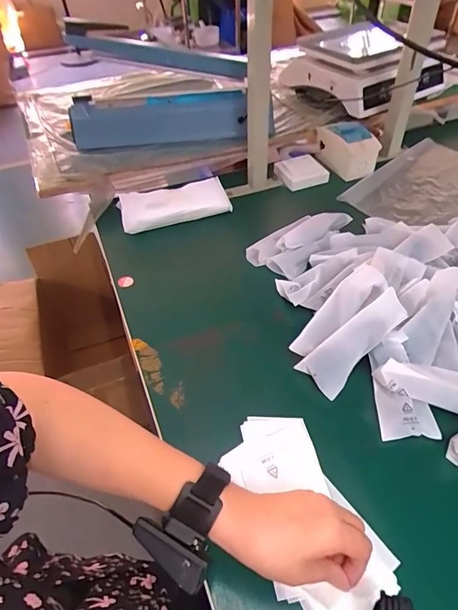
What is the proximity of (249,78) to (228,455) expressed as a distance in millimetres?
652

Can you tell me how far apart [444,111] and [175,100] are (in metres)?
0.680

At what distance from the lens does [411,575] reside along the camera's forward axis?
0.411 meters

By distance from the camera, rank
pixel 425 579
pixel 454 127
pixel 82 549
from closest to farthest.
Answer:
pixel 425 579 → pixel 82 549 → pixel 454 127

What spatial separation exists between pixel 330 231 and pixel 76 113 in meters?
0.543

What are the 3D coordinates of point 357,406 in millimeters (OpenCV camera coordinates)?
(154, 121, 489)

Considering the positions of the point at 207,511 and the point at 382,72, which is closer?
the point at 207,511

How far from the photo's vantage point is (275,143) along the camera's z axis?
876 mm

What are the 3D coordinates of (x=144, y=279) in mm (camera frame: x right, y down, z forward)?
(-186, -55, 902)

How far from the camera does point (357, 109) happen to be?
851mm

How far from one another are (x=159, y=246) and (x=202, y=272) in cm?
12.2

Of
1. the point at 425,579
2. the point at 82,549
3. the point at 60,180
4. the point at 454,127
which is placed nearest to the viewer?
the point at 425,579

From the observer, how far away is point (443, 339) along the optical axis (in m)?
0.523

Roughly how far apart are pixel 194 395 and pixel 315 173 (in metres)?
0.525

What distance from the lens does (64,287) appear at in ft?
4.664

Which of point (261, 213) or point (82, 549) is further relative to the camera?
point (261, 213)

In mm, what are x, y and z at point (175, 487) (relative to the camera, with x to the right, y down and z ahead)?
(-45, 152, 340)

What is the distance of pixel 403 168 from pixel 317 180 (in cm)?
20.8

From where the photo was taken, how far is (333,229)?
27.55 inches

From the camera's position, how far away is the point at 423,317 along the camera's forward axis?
53.6 centimetres

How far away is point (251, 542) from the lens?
1.045 ft

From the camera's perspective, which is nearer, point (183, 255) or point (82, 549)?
point (82, 549)

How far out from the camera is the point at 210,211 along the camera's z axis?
0.764 m
